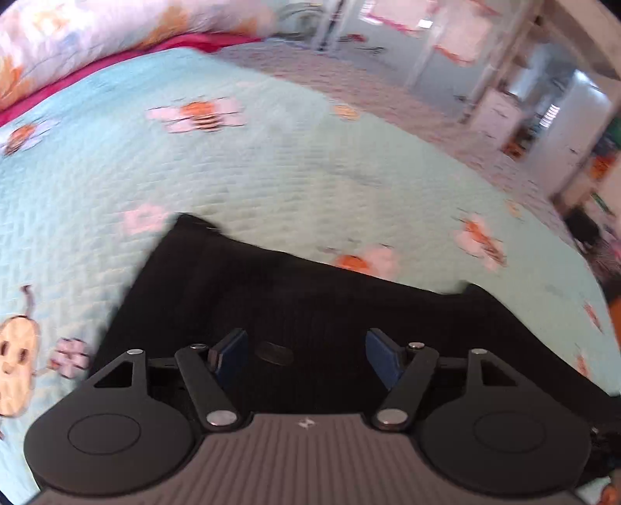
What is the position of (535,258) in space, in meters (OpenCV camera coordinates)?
(0.557, -0.008, 0.539)

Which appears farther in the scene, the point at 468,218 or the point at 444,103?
the point at 444,103

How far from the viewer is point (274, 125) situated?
0.477 m

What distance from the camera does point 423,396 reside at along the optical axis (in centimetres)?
6.6

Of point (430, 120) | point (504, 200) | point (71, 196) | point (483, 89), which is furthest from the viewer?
point (483, 89)

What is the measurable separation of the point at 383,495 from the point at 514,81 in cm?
298.5

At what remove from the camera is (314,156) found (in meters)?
0.446

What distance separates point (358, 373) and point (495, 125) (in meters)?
2.533

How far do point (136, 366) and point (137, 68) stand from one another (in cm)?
70.5

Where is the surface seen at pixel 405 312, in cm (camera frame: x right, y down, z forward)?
(9.5, 4.8, 26.3)

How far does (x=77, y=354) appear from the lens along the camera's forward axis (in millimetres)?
160

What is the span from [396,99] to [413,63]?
1.206 meters

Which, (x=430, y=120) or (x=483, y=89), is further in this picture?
(x=483, y=89)

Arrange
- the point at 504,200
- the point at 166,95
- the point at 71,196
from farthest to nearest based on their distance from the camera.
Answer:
the point at 504,200, the point at 166,95, the point at 71,196

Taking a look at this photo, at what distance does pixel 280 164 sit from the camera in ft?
1.322

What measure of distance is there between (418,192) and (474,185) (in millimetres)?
302

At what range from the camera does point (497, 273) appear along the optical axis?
1.384 ft

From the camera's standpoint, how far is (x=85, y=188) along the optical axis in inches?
10.05

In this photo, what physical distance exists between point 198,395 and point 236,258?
0.184 meters

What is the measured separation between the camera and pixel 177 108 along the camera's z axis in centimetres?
41.9

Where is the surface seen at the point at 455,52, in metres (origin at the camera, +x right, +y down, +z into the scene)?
(1.136, -1.597, 1.543)

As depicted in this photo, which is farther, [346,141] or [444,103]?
[444,103]

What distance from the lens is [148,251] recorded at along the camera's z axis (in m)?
0.244
